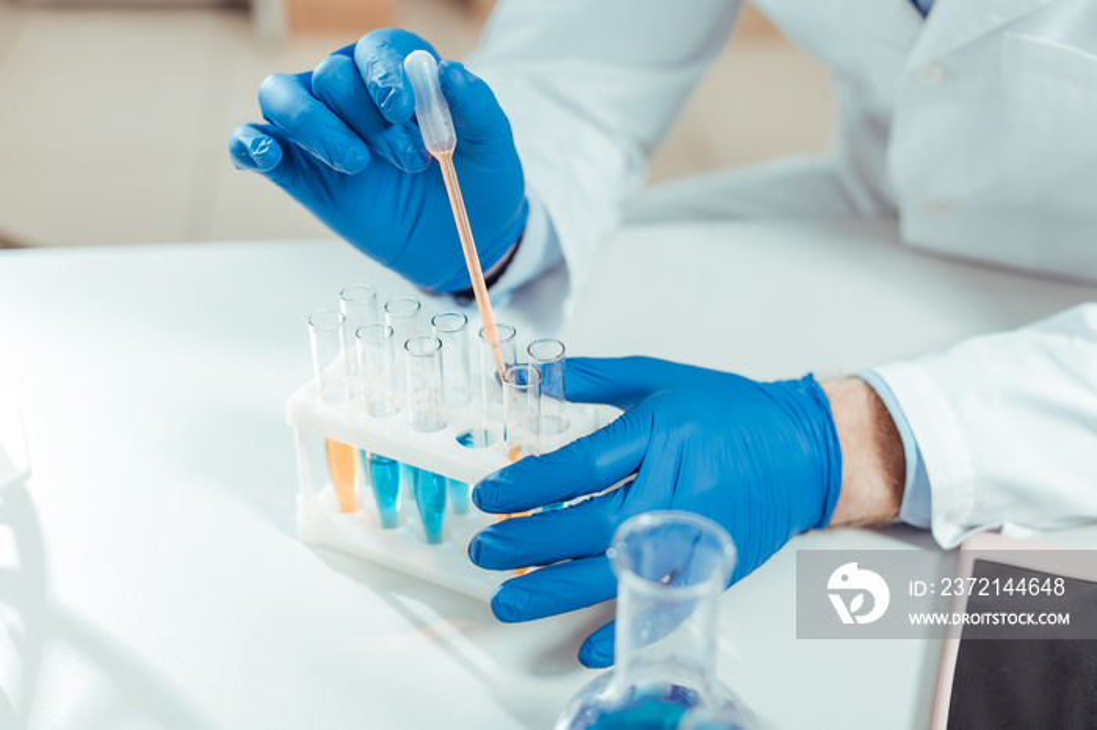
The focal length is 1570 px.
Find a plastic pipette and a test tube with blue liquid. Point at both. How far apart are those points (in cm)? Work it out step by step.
Plastic pipette: pixel (442, 154), depth: about 70.2 cm
Test tube with blue liquid: pixel (427, 425), depth: about 69.6 cm
Difference across the image: about 12.1 cm
Depth difference = 70.2 - 69.6 = 0.6 cm
Total distance = sqrt(difference across the image^2 + depth difference^2) = sqrt(12.1^2 + 0.6^2) = 12.1 cm
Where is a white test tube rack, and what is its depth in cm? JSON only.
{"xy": [409, 453], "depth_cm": 68.2}
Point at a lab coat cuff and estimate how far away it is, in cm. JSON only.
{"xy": [934, 451], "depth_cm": 74.6}
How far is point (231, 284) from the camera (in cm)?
90.9
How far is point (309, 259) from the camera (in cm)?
93.4
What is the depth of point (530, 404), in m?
0.689
